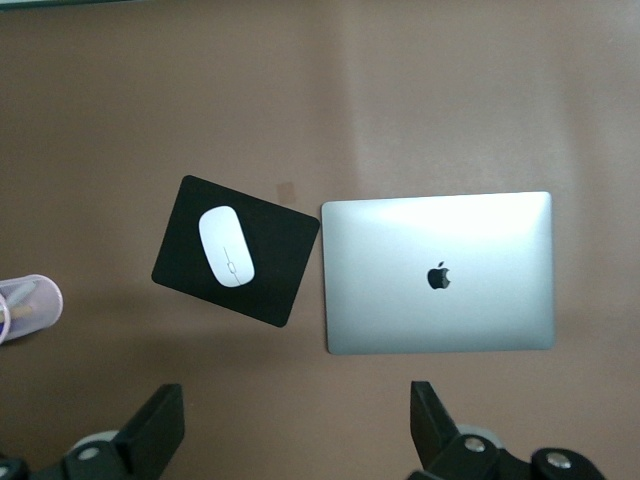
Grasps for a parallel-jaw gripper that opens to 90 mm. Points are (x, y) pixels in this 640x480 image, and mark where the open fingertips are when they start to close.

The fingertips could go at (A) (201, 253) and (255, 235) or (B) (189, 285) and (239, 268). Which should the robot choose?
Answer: A

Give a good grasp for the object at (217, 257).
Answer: [[204, 255], [254, 237]]

